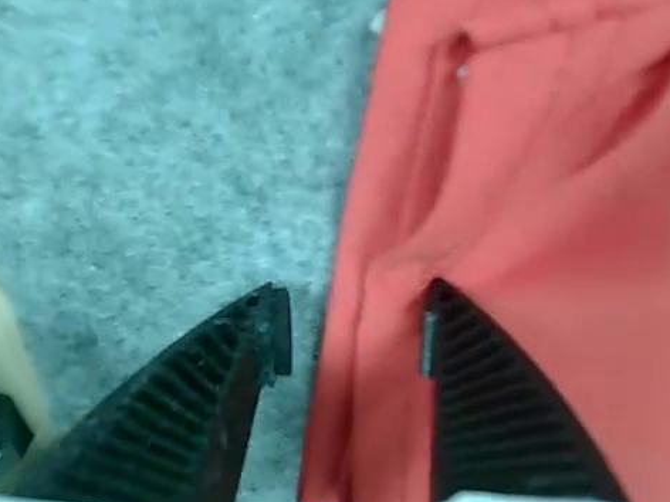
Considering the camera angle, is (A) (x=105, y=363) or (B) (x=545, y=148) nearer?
(B) (x=545, y=148)

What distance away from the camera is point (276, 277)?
119 mm

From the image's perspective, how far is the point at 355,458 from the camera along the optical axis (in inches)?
5.23

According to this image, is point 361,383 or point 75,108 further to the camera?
point 361,383

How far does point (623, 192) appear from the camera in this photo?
110 millimetres

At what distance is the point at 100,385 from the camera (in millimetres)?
132

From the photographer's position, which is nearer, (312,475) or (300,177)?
(300,177)

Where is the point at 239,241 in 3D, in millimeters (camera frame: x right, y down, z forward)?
(-17, -2, 115)

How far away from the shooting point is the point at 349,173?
0.355 feet

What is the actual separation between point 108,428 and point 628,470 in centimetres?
10.9

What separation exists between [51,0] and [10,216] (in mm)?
40

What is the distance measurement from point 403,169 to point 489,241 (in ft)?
0.069

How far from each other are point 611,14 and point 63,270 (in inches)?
3.97

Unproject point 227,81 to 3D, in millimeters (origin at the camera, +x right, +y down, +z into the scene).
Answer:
(-17, -27, 100)

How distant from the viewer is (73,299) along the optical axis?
12.2cm

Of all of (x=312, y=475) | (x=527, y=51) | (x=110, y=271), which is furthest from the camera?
(x=312, y=475)

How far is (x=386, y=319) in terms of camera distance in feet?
0.395

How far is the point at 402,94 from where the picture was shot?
10.0 cm

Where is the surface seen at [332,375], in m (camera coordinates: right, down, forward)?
(0.000, 0.024, 0.127)

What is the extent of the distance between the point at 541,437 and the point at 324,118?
57mm

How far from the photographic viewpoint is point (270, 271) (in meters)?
0.119

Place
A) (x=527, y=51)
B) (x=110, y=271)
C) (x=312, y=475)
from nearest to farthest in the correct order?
(x=527, y=51) → (x=110, y=271) → (x=312, y=475)

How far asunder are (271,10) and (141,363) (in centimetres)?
7.5
